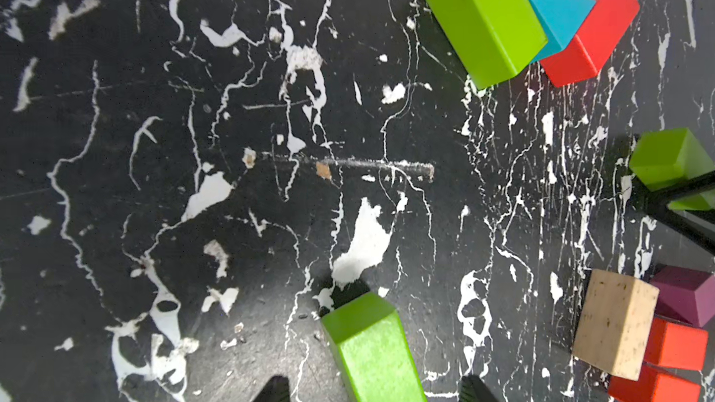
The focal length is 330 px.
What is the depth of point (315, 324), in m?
0.159
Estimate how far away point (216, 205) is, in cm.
14.0
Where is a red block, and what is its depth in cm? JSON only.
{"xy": [580, 60], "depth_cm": 18.7}
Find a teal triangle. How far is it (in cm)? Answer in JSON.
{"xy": [561, 9], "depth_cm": 17.2}
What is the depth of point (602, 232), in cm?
23.9
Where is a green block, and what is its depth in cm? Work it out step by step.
Location: (365, 329)
Edge pixels: (348, 390), (414, 365)
Size in pixels = sqrt((414 - 348)^2 + (390 - 365)^2) = 71 px
Real size: about 3.0 cm
Distance from the camera = focal length * real size / size in pixels = 330 * 3.0 / 71 = 13.9 cm
